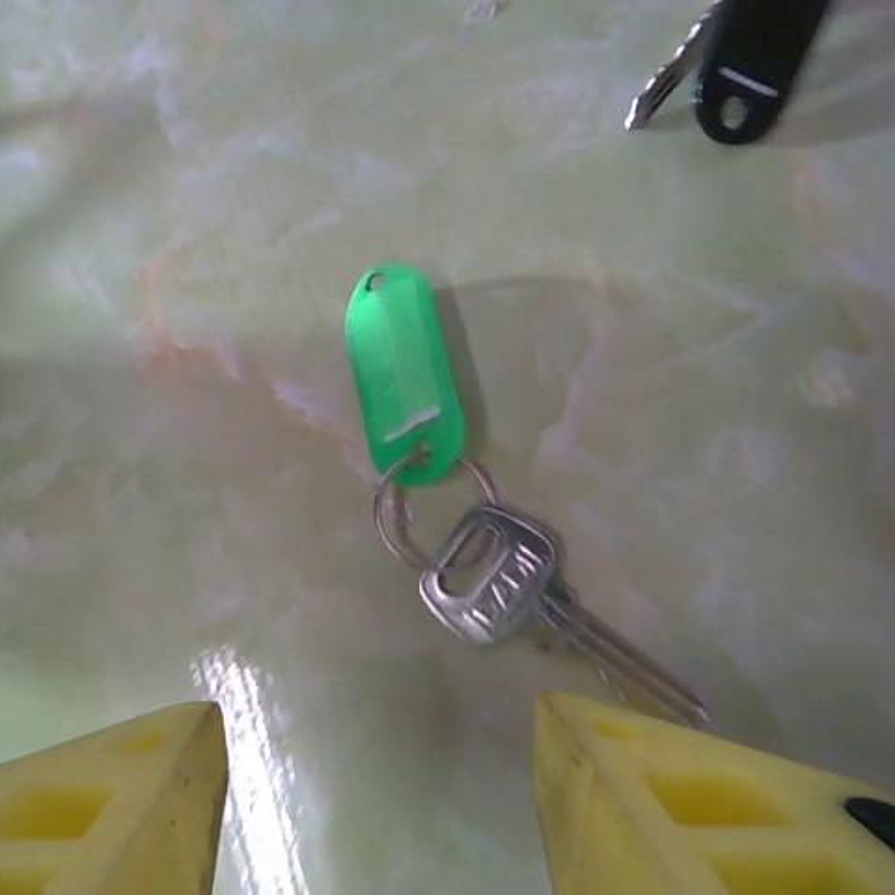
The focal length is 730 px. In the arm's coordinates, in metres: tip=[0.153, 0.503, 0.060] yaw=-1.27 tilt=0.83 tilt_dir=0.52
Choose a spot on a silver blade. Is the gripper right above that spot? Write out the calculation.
Silver blade: at (500, 578)
Where the gripper would land: (432, 731)
Gap right in the image ~ 0.015 m
Gap up in the image ~ 0.027 m
Image right, in the arm's axes = (cos(yaw), sin(yaw)) = (cos(-1.27), sin(-1.27)) = (0.296, -0.955)
Image up, in the arm's axes = (-sin(yaw), cos(yaw)) = (0.955, 0.296)
Move = gap right * image right + gap up * image up = 0.015 * (0.296, -0.955) + 0.027 * (0.955, 0.296) = (0.030, -0.006) m
Goal = tip + move = (0.153, 0.503) + (0.030, -0.006) = (0.183, 0.497) m
Length of the move = sqrt(0.030**2 + (-0.006)**2) = 0.031 m
Lined up (within 0.02 m)? 0.031 >= 0.02, so no
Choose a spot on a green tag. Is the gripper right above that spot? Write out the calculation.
Green tag: at (405, 373)
Where the gripper would land: (432, 731)
Gap right in the image ~ 0.000 m
Gap up in the image ~ 0.067 m
Image right, in the arm's axes = (cos(yaw), sin(yaw)) = (cos(-1.27), sin(-1.27)) = (0.296, -0.955)
Image up, in the arm's axes = (-sin(yaw), cos(yaw)) = (0.955, 0.296)
Move = gap right * image right + gap up * image up = 0.000 * (0.296, -0.955) + 0.067 * (0.955, 0.296) = (0.064, 0.020) m
Goal = tip + move = (0.153, 0.503) + (0.064, 0.020) = (0.217, 0.523) m
Length of the move = sqrt(0.064**2 + 0.020**2) = 0.067 m
Lined up (within 0.02 m)? 0.067 >= 0.02, so no
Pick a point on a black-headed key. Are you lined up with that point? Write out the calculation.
Black-headed key: at (752, 56)
Where the gripper would land: (432, 731)
Gap right in the image ~ 0.074 m
Gap up in the image ~ 0.123 m
Image right, in the arm's axes = (cos(yaw), sin(yaw)) = (cos(-1.27), sin(-1.27)) = (0.296, -0.955)
Image up, in the arm's axes = (-sin(yaw), cos(yaw)) = (0.955, 0.296)
Move = gap right * image right + gap up * image up = 0.074 * (0.296, -0.955) + 0.123 * (0.955, 0.296) = (0.139, -0.034) m
Goal = tip + move = (0.153, 0.503) + (0.139, -0.034) = (0.292, 0.469) m
Length of the move = sqrt(0.139**2 + (-0.034)**2) = 0.143 m
Lined up (within 0.02 m)? 0.143 >= 0.02, so no
